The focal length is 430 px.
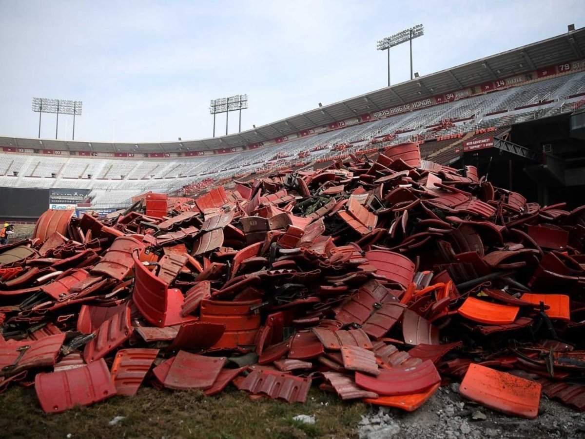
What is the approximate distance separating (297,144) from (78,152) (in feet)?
97.7

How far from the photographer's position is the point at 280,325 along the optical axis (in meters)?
5.11

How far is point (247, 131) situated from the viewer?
167ft

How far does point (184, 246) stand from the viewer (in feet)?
24.0

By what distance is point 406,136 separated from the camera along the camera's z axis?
31.4 meters

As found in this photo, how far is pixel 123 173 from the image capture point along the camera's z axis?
171 ft

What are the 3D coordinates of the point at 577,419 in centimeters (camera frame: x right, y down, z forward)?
(251, 176, 377)

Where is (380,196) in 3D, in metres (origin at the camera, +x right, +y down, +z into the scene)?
(1.77, -0.45, 8.54)

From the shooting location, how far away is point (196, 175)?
1911 inches

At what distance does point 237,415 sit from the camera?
3.76 metres

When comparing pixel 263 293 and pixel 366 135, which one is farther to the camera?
pixel 366 135

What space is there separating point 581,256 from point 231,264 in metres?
5.34

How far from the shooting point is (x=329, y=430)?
3561 mm

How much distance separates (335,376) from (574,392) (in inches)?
90.3

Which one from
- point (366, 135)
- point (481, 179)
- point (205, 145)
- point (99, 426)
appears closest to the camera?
point (99, 426)

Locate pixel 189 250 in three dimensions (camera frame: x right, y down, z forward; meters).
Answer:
(-1.80, 0.55, 7.51)

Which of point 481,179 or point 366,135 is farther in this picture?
point 366,135

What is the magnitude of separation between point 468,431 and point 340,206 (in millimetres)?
4864

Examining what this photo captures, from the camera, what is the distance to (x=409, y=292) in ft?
18.6

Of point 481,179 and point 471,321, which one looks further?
point 481,179

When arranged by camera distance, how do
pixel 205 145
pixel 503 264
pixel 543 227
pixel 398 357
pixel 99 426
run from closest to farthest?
pixel 99 426 → pixel 398 357 → pixel 503 264 → pixel 543 227 → pixel 205 145

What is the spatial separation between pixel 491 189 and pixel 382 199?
7.44ft

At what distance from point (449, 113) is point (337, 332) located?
3121cm
